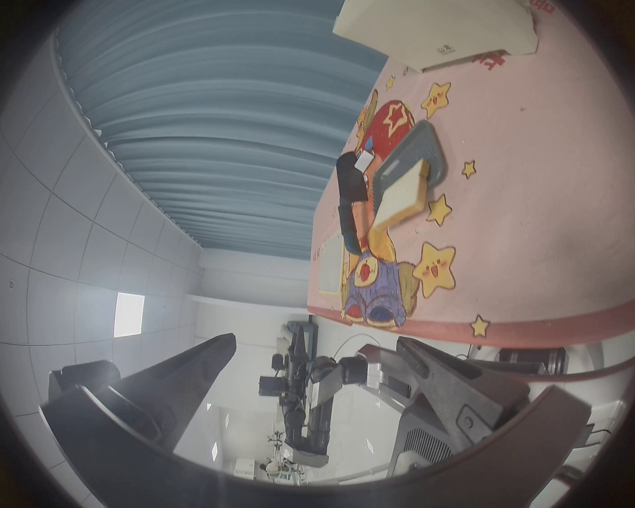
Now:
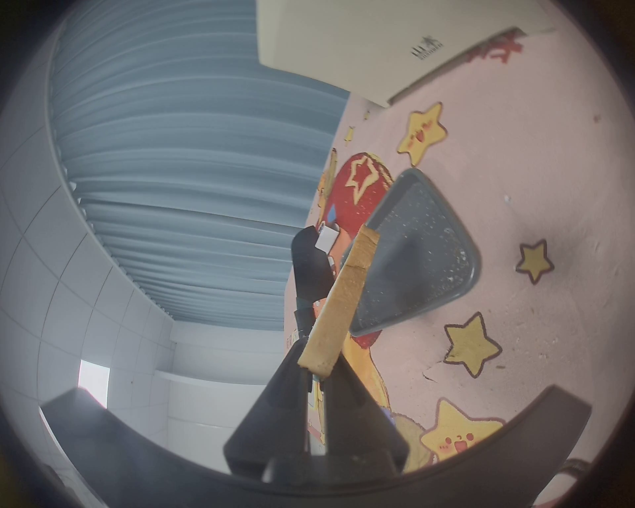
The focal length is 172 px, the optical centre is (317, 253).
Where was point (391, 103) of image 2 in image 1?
[423, 71]
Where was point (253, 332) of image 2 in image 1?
[275, 258]
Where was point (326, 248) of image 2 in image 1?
[362, 168]
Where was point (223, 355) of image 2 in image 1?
[246, 278]
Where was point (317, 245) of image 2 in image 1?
[356, 166]
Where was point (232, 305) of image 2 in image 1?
[257, 231]
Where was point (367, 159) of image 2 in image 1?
[401, 106]
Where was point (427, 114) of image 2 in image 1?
[442, 88]
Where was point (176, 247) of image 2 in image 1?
[208, 175]
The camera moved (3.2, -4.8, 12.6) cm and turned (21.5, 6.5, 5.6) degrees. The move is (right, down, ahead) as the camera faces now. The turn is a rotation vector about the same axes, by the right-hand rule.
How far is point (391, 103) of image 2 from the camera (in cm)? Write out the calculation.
In image 1: (423, 71)
Lens distortion: too large to triangulate
Depth by eye ≈ 15.7 cm
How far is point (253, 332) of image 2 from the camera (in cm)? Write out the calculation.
In image 1: (275, 258)
Lens distortion: too large to triangulate
Depth by eye ≈ 332.9 cm
